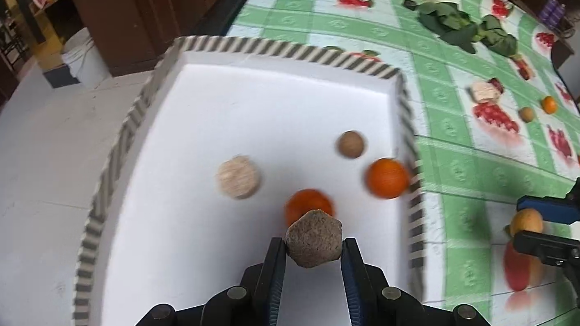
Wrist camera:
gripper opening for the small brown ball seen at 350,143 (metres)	0.023
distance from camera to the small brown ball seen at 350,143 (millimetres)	193
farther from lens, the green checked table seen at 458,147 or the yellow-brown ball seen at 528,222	green checked table
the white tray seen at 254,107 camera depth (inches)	8.4
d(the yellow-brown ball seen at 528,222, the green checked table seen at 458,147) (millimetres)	128
